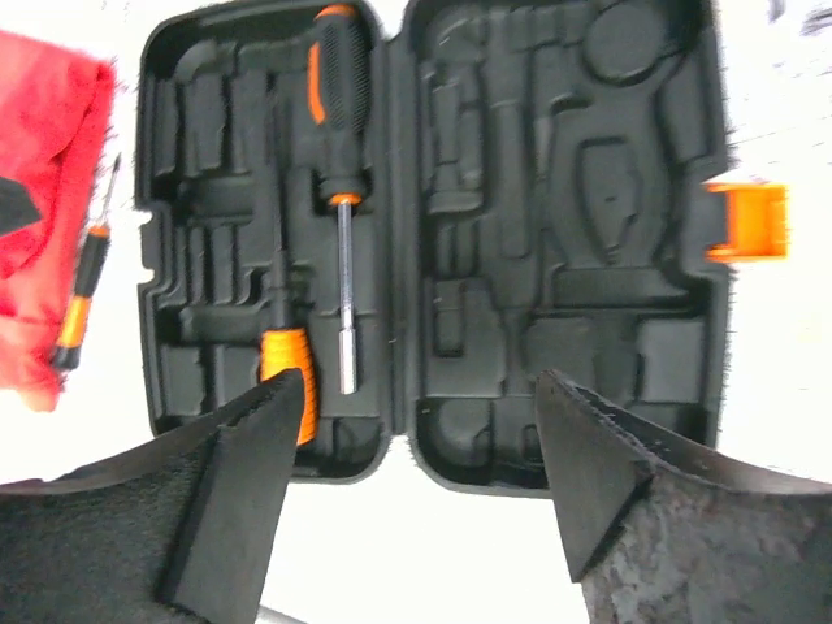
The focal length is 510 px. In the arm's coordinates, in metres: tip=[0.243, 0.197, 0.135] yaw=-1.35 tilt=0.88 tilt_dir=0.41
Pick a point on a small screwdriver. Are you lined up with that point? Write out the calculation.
Small screwdriver: at (96, 243)
Going straight down, the gripper lands at: (468, 353)
Offset right in the picture: about -0.237 m
Offset up in the picture: about 0.064 m
Picture right, in the arm's axes = (cos(yaw), sin(yaw)) = (cos(-1.35), sin(-1.35)) = (0.219, -0.976)
Picture up, in the arm's axes = (-sin(yaw), cos(yaw)) = (0.976, 0.219)
Move = offset right * picture right + offset up * picture up = -0.237 * (0.219, -0.976) + 0.064 * (0.976, 0.219) = (0.011, 0.245) m
Goal = tip + move = (0.243, 0.197) + (0.011, 0.245) = (0.254, 0.442) m
Distance to move = sqrt(0.011^2 + 0.245^2) = 0.245 m
Lined up (within 0.02 m)? 0.245 >= 0.02, so no
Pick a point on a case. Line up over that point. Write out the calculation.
Case: at (538, 224)
Going straight down, the gripper lands at: (468, 353)
Offset right in the picture: about 0.033 m
Offset up in the picture: about 0.064 m
Picture right, in the arm's axes = (cos(yaw), sin(yaw)) = (cos(-1.35), sin(-1.35)) = (0.219, -0.976)
Picture up, in the arm's axes = (-sin(yaw), cos(yaw)) = (0.976, 0.219)
Move = offset right * picture right + offset up * picture up = 0.033 * (0.219, -0.976) + 0.064 * (0.976, 0.219) = (0.070, -0.018) m
Goal = tip + move = (0.243, 0.197) + (0.070, -0.018) = (0.313, 0.179) m
Distance to move = sqrt(0.070^2 + (-0.018)^2) = 0.072 m
Lined up before moving (within 0.02 m)? 0.072 >= 0.02, so no
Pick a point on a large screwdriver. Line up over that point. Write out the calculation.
Large screwdriver: at (339, 81)
Going straight down, the gripper lands at: (468, 353)
Offset right in the picture: about -0.063 m
Offset up in the picture: about 0.136 m
Picture right, in the arm's axes = (cos(yaw), sin(yaw)) = (cos(-1.35), sin(-1.35)) = (0.219, -0.976)
Picture up, in the arm's axes = (-sin(yaw), cos(yaw)) = (0.976, 0.219)
Move = offset right * picture right + offset up * picture up = -0.063 * (0.219, -0.976) + 0.136 * (0.976, 0.219) = (0.119, 0.091) m
Goal = tip + move = (0.243, 0.197) + (0.119, 0.091) = (0.362, 0.288) m
Distance to move = sqrt(0.119^2 + 0.091^2) = 0.150 m
Lined up before moving (within 0.02 m)? 0.150 >= 0.02, so no
